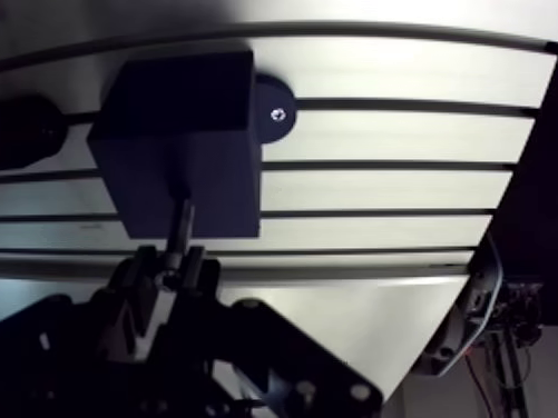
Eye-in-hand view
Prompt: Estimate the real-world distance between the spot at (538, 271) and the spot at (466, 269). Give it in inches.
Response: About 89.1 in, straight-line.

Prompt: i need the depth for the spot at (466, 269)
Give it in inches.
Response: Around 14.8 in.

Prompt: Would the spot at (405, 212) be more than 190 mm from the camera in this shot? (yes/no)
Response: yes

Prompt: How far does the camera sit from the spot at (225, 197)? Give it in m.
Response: 0.207 m or so.

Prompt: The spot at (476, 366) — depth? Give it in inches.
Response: Roughly 88.3 in.

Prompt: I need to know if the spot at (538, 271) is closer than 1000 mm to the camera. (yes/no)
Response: no

